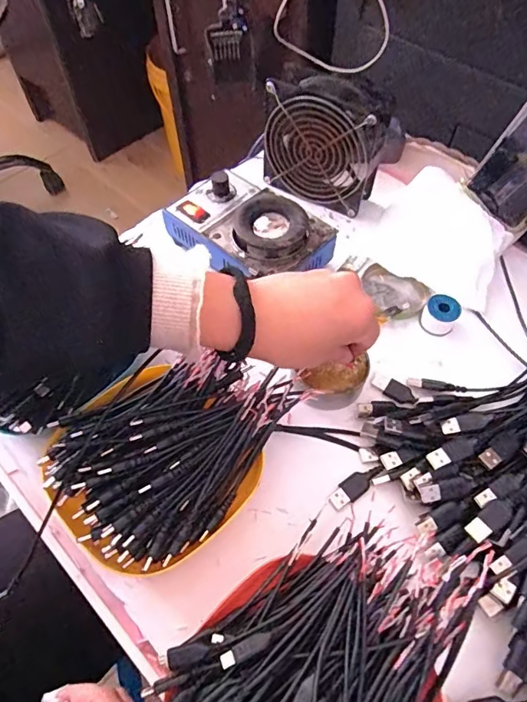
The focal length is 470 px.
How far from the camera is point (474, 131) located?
0.558 m

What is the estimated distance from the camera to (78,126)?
54.63 inches

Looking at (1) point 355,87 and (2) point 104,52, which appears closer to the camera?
(1) point 355,87

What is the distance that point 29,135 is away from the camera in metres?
1.373

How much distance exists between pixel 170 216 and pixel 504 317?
0.332m

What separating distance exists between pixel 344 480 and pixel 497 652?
5.46 inches

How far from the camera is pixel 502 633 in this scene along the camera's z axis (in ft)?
0.956

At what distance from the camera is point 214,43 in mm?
689

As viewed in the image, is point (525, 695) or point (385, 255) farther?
point (385, 255)

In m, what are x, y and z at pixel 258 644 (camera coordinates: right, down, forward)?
(-0.002, 0.163, 0.257)

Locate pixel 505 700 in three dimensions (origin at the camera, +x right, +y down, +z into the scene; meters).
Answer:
(0.144, 0.208, 0.274)

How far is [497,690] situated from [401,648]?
7.4 centimetres

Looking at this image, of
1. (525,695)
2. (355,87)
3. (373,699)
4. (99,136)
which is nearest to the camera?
(373,699)

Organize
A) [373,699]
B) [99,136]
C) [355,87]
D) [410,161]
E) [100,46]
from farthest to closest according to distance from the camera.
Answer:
[99,136] → [100,46] → [410,161] → [355,87] → [373,699]

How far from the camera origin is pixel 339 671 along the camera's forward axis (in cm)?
25.1

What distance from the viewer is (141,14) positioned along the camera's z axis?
1076mm

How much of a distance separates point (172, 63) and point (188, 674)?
987 mm

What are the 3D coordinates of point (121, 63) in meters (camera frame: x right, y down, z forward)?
(-0.366, -0.741, 1.220)

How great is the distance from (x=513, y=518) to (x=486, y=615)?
0.064 meters

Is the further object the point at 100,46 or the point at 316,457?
the point at 100,46

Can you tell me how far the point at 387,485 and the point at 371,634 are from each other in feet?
0.359

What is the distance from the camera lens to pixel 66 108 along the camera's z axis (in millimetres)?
1373

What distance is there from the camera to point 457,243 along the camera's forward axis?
0.461m
